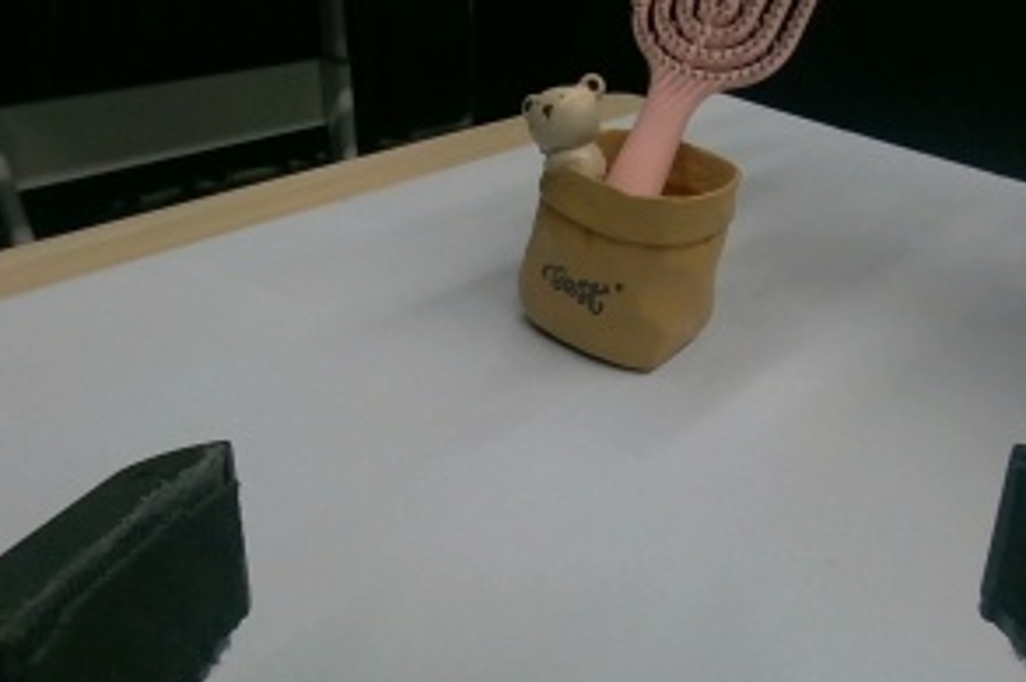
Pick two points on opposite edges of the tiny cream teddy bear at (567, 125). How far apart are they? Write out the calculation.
Actual size ≈ 2.5 cm
Edges: (530, 125), (597, 125)
Size in the image = 597 − 530 = 67 px
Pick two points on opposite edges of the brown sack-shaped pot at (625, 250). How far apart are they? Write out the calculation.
Actual size ≈ 7.4 cm
Edges: (534, 227), (711, 268)
Size in the image = √((711 − 534)² + (268 − 227)²) = 182 px
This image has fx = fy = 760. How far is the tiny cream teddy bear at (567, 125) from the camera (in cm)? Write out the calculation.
Depth = focal length × actual size / size in the image = 760 × 2.5 / 67 = 28.4 cm
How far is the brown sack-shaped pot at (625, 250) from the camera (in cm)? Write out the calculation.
Depth = focal length × actual size / size in the image = 760 × 7.4 / 182 = 30.9 cm
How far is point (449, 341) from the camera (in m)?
0.331
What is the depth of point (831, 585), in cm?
24.1
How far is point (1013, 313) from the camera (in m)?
0.393
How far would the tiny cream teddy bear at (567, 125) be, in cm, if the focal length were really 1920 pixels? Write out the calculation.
Depth = focal length × actual size / size in the image = 1920 × 2.5 / 67 = 71.6 cm
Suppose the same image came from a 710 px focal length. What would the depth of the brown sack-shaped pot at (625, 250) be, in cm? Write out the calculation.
Depth = focal length × actual size / size in the image = 710 × 7.4 / 182 = 28.9 cm
